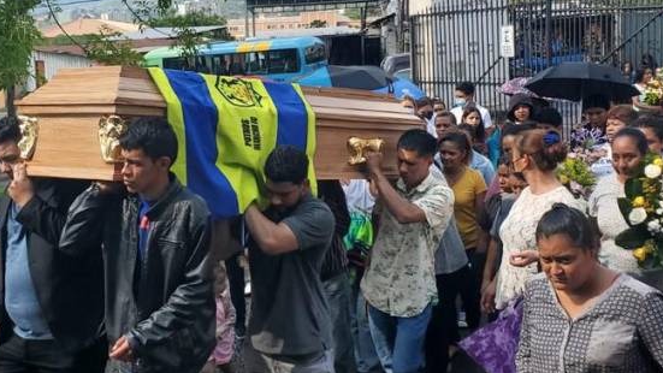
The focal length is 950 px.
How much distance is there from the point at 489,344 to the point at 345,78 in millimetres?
9251

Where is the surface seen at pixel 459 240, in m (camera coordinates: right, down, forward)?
(0.74, 0.31, 5.61)

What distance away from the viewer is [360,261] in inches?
230

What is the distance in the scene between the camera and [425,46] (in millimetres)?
16520

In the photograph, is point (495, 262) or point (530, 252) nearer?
point (530, 252)

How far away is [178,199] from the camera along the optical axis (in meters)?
3.66

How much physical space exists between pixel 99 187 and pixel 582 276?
6.38 ft

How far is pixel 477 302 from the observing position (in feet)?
20.3

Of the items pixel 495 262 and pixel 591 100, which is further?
pixel 591 100

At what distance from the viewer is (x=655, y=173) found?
14.8 ft

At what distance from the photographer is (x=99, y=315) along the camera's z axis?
13.8ft

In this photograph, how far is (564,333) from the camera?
10.6 ft

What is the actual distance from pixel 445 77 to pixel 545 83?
6353 millimetres

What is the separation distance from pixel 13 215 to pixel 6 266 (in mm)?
236

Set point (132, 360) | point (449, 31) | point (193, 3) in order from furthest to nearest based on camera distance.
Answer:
point (449, 31) > point (193, 3) > point (132, 360)

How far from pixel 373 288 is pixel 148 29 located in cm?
353

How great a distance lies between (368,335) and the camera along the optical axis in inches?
234

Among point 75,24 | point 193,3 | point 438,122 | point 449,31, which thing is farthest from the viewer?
point 75,24

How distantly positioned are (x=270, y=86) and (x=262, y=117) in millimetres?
323

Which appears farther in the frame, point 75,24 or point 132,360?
point 75,24

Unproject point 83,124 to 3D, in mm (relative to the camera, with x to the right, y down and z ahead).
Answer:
(-1026, -256, 3857)

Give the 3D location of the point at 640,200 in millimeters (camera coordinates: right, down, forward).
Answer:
(1433, 63, 4503)

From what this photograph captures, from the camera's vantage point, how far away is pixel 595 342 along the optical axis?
10.4 ft
